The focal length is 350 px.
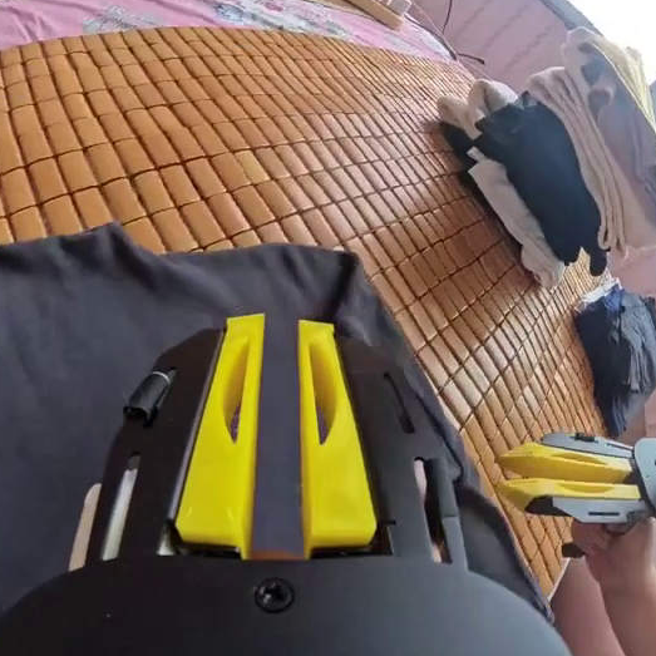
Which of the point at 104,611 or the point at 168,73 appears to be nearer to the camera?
the point at 104,611

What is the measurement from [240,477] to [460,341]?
299 millimetres

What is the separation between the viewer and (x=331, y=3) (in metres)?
0.534

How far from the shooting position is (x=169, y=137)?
0.240 meters

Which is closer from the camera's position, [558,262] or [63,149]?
[63,149]

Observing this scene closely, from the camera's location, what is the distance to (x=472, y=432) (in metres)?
0.298

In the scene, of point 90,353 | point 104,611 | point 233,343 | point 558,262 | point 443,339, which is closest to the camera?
point 104,611

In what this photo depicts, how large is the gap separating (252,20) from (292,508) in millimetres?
570

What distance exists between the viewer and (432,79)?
1.909 feet

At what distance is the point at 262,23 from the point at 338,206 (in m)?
0.339

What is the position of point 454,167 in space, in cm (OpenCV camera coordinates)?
(18.3, -22.3, 45.4)

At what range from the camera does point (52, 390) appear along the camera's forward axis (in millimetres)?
149

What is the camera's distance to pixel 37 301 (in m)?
0.156

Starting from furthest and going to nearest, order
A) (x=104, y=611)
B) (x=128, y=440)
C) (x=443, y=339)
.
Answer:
(x=443, y=339)
(x=128, y=440)
(x=104, y=611)

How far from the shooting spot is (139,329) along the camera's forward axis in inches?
7.29

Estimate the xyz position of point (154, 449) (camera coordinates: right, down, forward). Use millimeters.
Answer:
(-38, 28, 70)

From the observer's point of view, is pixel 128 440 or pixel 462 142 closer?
pixel 128 440

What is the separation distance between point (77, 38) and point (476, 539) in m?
0.603

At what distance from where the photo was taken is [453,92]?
2.016 ft

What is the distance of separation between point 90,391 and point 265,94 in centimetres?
32.5

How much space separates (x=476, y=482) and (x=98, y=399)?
0.286 meters

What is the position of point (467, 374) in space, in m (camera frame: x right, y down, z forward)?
(0.131, 0.043, 0.319)

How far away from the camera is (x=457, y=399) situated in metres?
0.300
